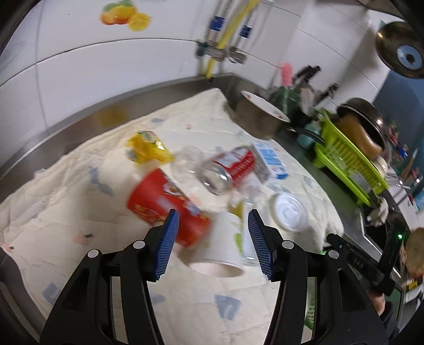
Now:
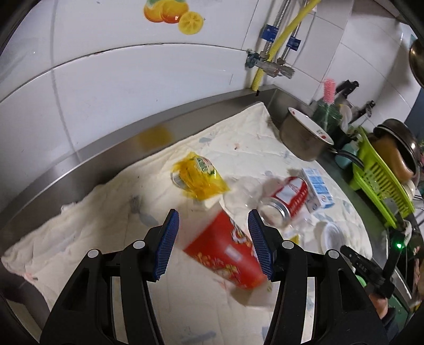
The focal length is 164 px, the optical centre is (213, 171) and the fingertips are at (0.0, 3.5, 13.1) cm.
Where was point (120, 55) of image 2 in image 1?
[83, 51]
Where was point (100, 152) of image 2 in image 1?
[66, 126]
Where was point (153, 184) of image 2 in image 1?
[109, 157]
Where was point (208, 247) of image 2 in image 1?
[143, 199]
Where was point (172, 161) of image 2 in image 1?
[126, 138]
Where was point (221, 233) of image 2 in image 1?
[155, 187]
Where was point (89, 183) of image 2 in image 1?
[56, 153]
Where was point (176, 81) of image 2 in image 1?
[129, 70]
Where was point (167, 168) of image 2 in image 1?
[122, 144]
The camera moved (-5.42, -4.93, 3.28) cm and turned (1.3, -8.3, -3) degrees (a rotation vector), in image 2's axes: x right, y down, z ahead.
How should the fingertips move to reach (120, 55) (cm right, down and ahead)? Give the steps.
In image 1: (83, 51)
Lens distortion: too large to triangulate
Depth by eye ≈ 12.0 cm
Right of the camera ≈ -9.9 cm
Down from the camera ≈ -12.4 cm
Offset = (right, down, depth) - fingertips = (-9.9, -12.4, 12.0) - (0.0, 3.5, 13.1) = (-9.9, -15.9, -1.1) cm
Is that point where the fingertips would close? no
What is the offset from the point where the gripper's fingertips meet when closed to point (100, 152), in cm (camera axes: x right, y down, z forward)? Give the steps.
In image 1: (66, 126)
Lens distortion: too large to triangulate
Depth by eye ≈ 15.9 cm
Right of the camera ≈ -13.4 cm
Down from the camera ≈ -2.3 cm
Offset = (right, down, depth) - fingertips = (-13.4, -2.3, 15.9) - (0.0, 3.5, 13.1) = (-13.4, -5.8, 2.8) cm
Is that point where the fingertips would close? no
